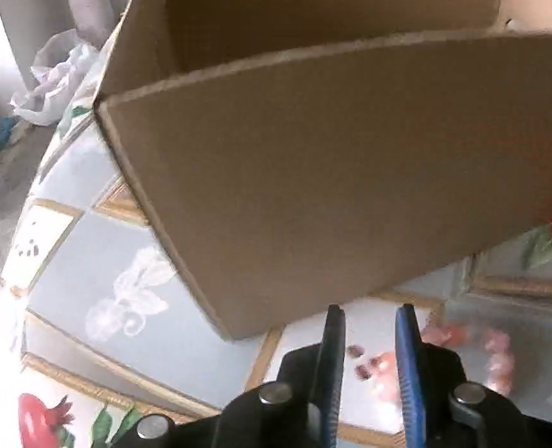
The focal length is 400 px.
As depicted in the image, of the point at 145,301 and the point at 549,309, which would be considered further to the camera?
the point at 145,301

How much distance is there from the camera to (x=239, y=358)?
0.484ft

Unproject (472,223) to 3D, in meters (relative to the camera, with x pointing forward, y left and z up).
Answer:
(0.134, -0.072, 0.000)

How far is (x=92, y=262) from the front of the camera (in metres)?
0.19

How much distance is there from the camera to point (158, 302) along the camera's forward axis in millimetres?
170

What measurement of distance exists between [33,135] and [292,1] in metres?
1.33

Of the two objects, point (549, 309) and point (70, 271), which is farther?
point (70, 271)

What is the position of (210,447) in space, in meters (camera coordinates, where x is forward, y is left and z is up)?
(0.071, 0.016, -0.045)

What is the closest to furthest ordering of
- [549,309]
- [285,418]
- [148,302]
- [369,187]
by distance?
[285,418] < [369,187] < [549,309] < [148,302]

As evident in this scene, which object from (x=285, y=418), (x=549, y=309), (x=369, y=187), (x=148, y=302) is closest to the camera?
(x=285, y=418)

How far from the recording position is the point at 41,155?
1.12m

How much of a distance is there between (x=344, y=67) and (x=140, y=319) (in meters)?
0.14

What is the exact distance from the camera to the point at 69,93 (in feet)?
3.99

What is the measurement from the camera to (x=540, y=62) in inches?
3.20

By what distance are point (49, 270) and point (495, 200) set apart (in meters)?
0.22

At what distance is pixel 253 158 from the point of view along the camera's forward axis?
88 mm

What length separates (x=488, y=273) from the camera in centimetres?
15.1

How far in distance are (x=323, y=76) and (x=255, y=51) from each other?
0.21 m

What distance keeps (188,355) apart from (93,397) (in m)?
0.05

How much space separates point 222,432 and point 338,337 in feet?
0.14

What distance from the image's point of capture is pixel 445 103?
8.7 cm

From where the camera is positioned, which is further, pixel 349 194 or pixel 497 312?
pixel 497 312

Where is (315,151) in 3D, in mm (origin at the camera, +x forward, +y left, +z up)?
(91, -9, 17)
